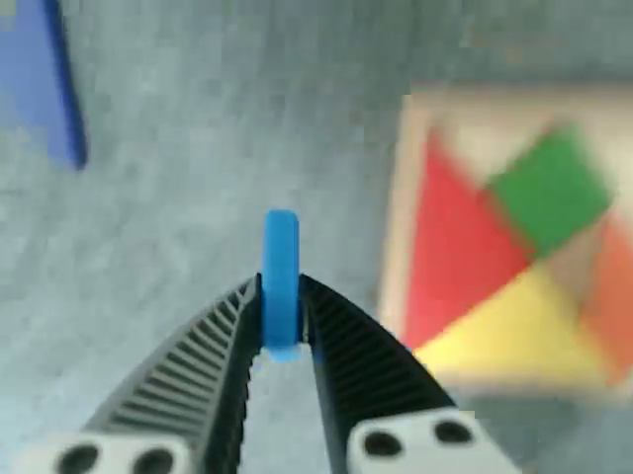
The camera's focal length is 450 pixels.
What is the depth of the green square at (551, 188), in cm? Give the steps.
True span ≈ 3.8 cm
Edge pixels: (526, 153), (581, 230)
Span in pixels = √((581 - 526)² + (230 - 153)²) = 95 px
Depth = focal length · true span / span in pixels = 450 · 3.8 / 95 = 18.0 cm
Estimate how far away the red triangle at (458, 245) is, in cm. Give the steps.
True span ≈ 4.6 cm
Edge pixels: (415, 240), (528, 253)
Span in pixels = √((528 - 415)² + (253 - 240)²) = 114 px
Depth = focal length · true span / span in pixels = 450 · 4.6 / 114 = 18.2 cm
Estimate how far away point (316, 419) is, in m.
0.227
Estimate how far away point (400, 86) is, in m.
0.169
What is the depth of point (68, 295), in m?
0.210
